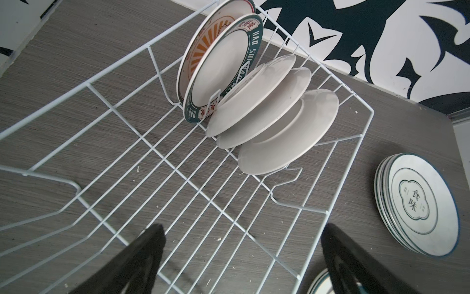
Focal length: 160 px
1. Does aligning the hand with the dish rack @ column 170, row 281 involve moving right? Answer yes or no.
no
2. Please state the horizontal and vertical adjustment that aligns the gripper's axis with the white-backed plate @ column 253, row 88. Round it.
right by 2 cm and up by 5 cm
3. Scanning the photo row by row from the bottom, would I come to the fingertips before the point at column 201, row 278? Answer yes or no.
no
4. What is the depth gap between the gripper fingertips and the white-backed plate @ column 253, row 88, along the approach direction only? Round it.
16 cm
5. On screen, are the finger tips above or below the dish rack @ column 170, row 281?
above
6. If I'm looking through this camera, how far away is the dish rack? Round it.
25 cm
